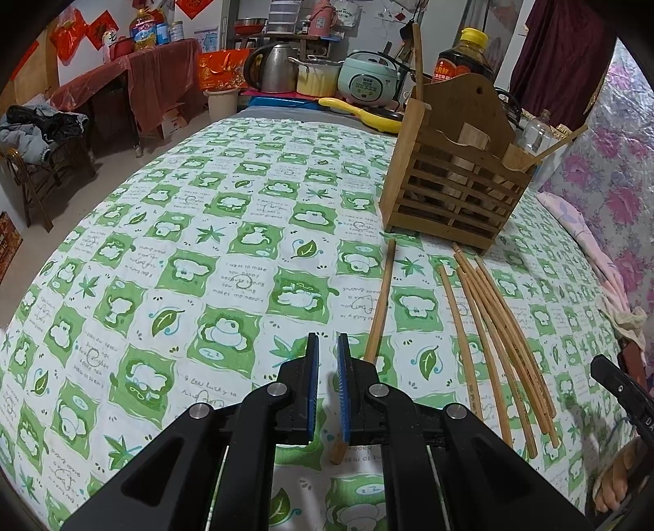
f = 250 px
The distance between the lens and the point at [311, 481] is 0.101 meters.
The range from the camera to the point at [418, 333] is 0.180 meters.
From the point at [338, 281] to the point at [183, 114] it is 2.116 meters.
